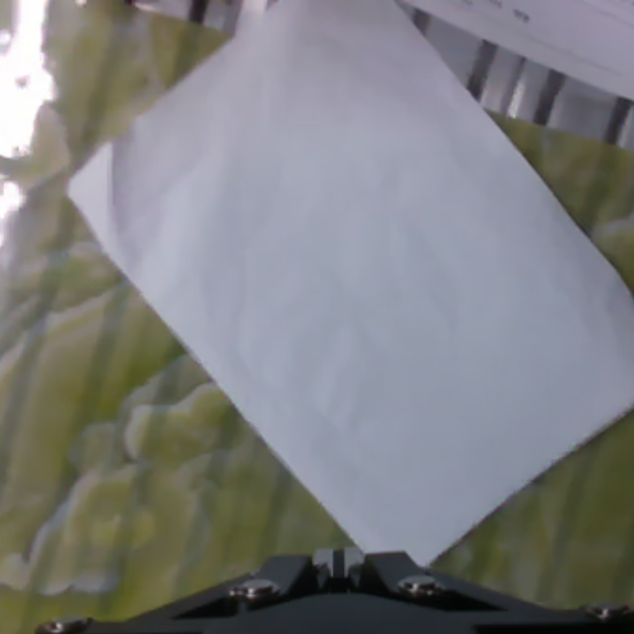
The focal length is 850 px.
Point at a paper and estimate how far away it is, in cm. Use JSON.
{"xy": [335, 228], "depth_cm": 46.6}
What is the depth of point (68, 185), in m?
0.472
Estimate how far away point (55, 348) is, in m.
0.477
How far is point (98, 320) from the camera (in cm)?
47.5
